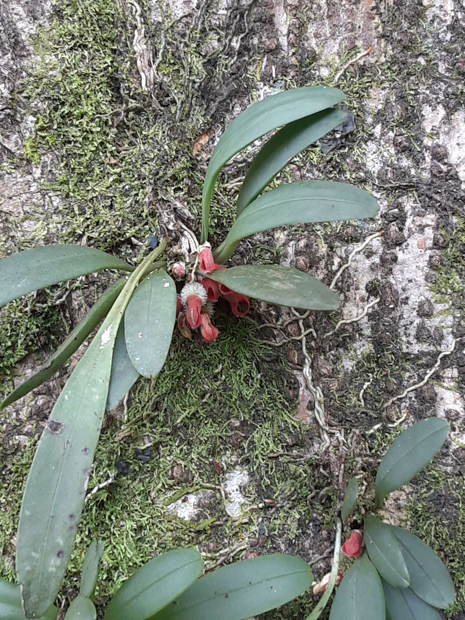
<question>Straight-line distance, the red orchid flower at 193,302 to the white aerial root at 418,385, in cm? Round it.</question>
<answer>Looks like 13 cm.</answer>
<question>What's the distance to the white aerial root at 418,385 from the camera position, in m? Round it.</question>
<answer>0.33 m.</answer>
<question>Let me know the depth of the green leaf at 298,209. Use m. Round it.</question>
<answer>That's 0.28 m.</answer>
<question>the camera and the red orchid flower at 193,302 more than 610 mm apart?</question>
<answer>No</answer>
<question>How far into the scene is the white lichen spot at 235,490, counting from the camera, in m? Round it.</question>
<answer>The camera is 0.33 m from the white lichen spot at 235,490.</answer>
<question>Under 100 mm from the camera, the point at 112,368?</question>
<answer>No</answer>
